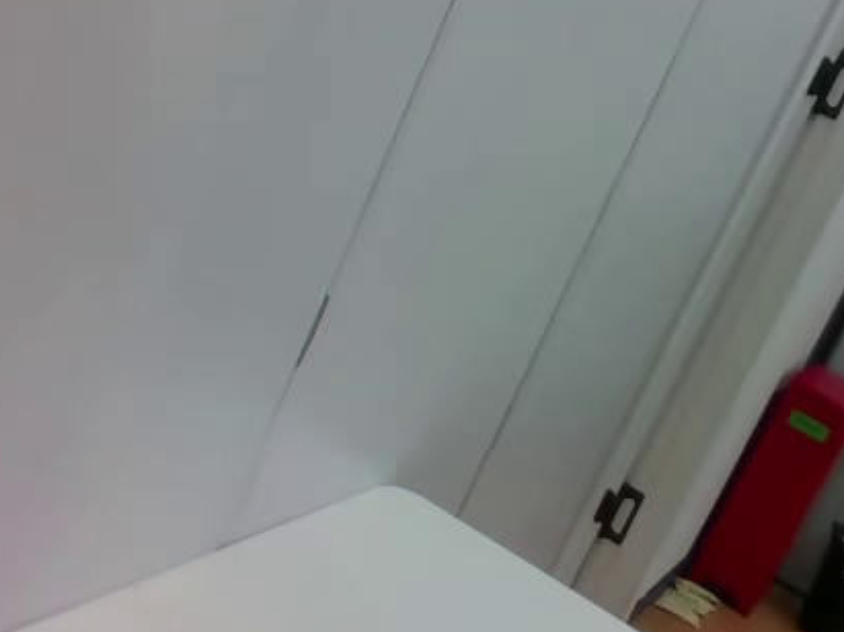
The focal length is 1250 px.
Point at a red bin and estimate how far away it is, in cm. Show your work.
Pixel: (787, 489)
Opposite edges: (713, 591), (839, 375)
Apparent size = sqrt((839 - 713)**2 + (591 - 375)**2) = 250 px
Real size ~ 63.7 cm
Distance = focal length * real size / apparent size = 1250 * 63.7 / 250 = 318.5 cm
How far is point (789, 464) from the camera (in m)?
3.05
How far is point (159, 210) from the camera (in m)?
0.49
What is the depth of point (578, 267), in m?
1.03
